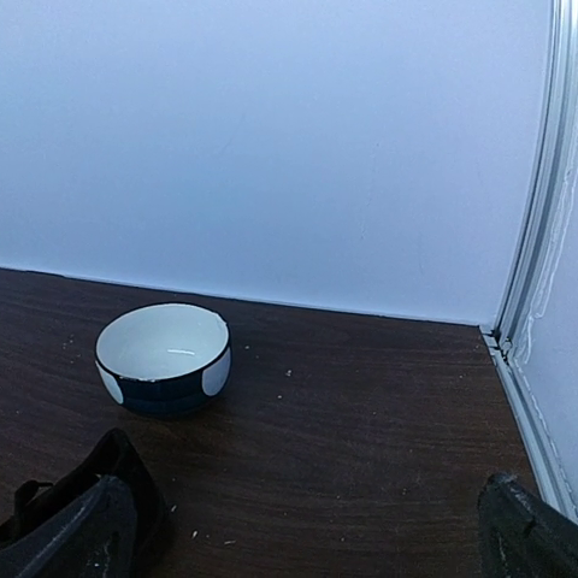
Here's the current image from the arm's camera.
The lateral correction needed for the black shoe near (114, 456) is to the left.
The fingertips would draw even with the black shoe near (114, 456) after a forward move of 0.081 metres.
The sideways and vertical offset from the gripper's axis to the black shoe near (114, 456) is 0.104 metres left and 0.080 metres down.
